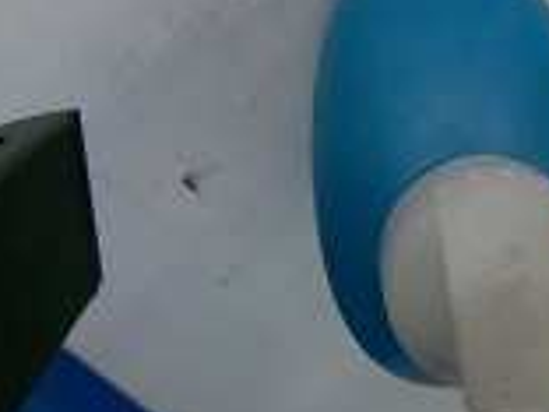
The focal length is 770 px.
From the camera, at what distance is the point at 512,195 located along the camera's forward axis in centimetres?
10.5

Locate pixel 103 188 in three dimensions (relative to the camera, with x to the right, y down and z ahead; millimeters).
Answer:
(-65, -8, 308)

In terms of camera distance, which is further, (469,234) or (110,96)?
(110,96)

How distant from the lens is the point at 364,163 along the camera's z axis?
0.128 m

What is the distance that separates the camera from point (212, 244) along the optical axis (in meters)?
0.312

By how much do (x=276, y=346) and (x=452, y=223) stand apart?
226 mm

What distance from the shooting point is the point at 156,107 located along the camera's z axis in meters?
0.297

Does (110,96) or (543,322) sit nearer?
(543,322)

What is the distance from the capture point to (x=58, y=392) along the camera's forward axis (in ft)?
1.008

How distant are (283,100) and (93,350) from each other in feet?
0.419

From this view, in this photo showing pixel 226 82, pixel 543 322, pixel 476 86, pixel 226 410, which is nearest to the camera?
pixel 543 322

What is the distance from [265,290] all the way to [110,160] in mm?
79

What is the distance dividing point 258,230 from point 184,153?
42 mm

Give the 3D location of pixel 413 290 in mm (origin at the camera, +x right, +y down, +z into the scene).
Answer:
(20, 12, 109)

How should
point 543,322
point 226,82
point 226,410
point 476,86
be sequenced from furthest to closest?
point 226,410
point 226,82
point 476,86
point 543,322

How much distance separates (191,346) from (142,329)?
0.021 meters

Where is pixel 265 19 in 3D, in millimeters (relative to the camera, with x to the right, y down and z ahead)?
(-3, -70, 285)

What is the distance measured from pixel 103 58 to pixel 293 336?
0.437ft

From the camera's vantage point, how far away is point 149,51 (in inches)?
11.46

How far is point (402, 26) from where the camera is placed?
0.130 metres

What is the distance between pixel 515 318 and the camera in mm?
101

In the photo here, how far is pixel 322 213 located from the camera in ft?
0.456

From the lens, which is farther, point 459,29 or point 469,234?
point 459,29
